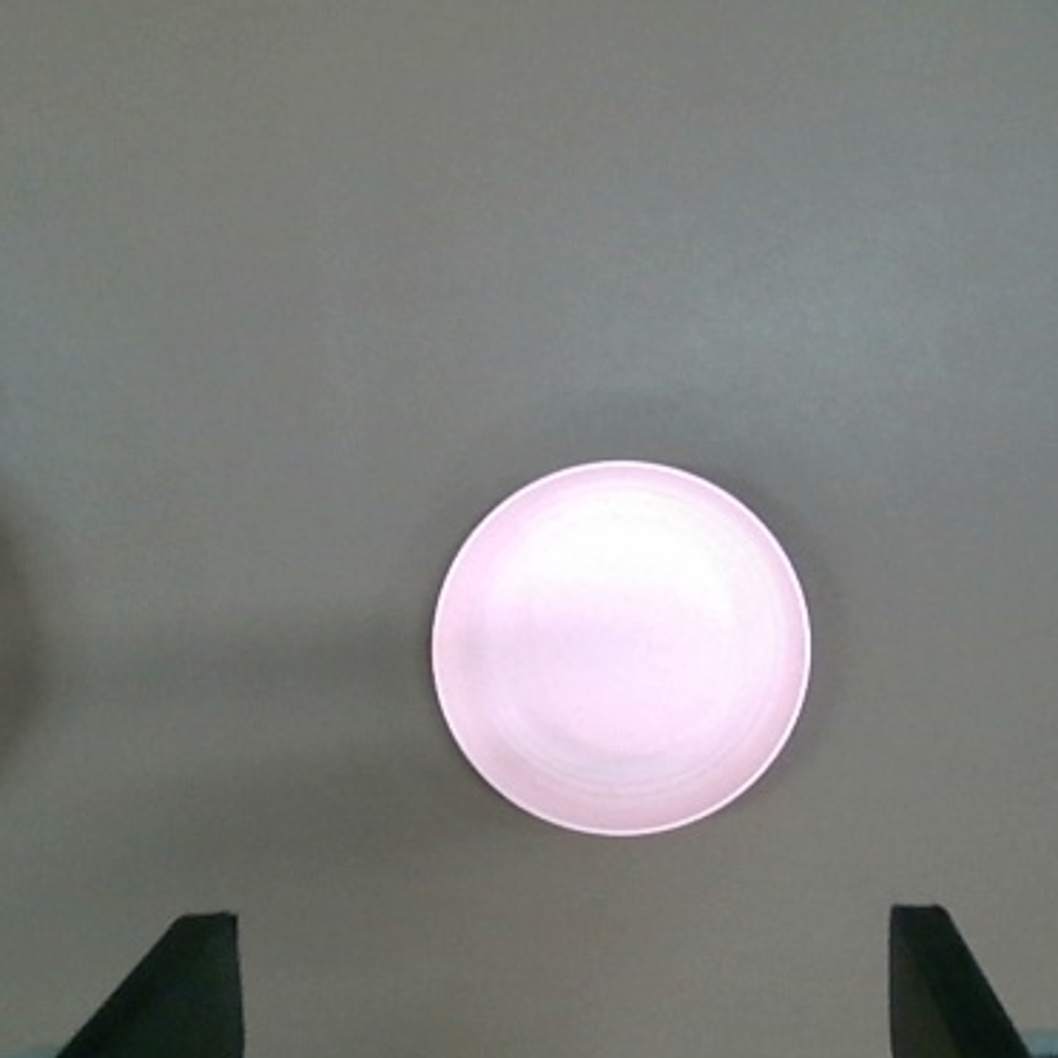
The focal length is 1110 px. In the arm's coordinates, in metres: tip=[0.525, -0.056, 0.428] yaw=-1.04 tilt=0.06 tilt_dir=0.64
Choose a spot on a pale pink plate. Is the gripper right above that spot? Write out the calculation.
Pale pink plate: pixel (624, 644)
Where the gripper would land: (616, 592)
Offset right in the image: about 0.004 m
Offset up in the image: about -0.028 m
Image right, in the arm's axes = (cos(yaw), sin(yaw)) = (cos(-1.04), sin(-1.04)) = (0.506, -0.862)
Image up, in the arm's axes = (-sin(yaw), cos(yaw)) = (0.862, 0.506)
Move = offset right * image right + offset up * image up = 0.004 * (0.506, -0.862) + (-0.028) * (0.862, 0.506) = (-0.022, -0.018) m
Target = tip + move = (0.525, -0.056) + (-0.022, -0.018) = (0.503, -0.074) m
Distance to move = sqrt((-0.022)^2 + (-0.018)^2) = 0.028 m
Lined up (within 0.02 m)? 0.028 >= 0.02, so no
